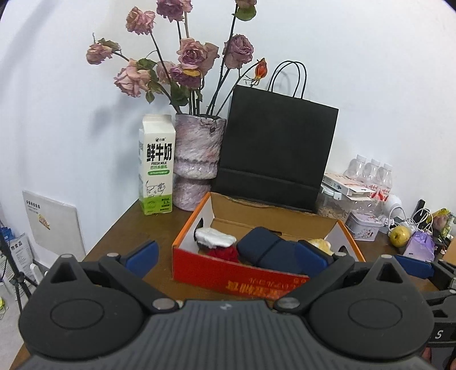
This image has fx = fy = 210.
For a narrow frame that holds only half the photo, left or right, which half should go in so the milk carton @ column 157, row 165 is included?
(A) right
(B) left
(B)
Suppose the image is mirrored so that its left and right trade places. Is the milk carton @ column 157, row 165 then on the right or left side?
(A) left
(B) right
(B)
